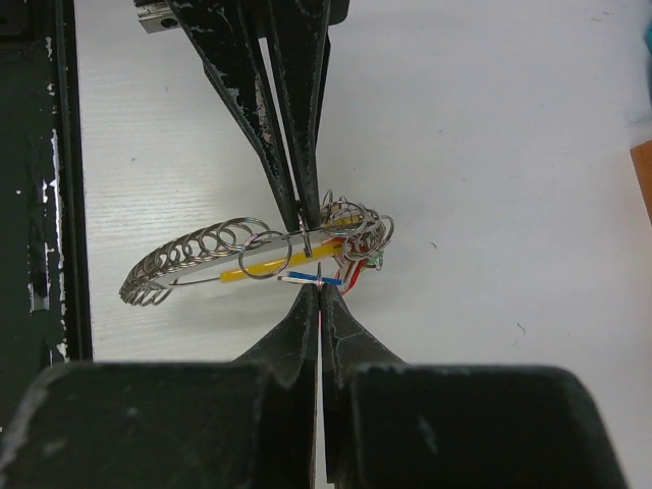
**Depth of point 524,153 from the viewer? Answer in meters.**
About 0.328 m.

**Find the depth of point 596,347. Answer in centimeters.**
Around 31.3 cm.

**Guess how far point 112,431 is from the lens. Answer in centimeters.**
Somewhere near 3.0 cm.

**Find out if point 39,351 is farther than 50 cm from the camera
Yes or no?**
No

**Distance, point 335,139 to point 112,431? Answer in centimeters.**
Approximately 28.9 cm.

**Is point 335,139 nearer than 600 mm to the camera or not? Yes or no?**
Yes

